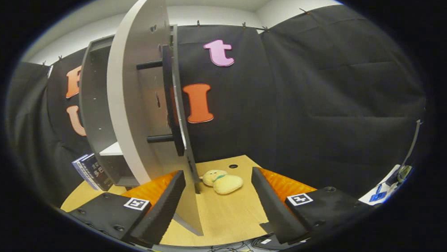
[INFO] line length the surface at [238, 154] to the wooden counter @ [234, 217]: 0.661 m
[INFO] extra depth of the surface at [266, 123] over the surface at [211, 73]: 0.169 m
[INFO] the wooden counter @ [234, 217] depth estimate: 0.487 m
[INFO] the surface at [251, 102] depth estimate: 1.065 m
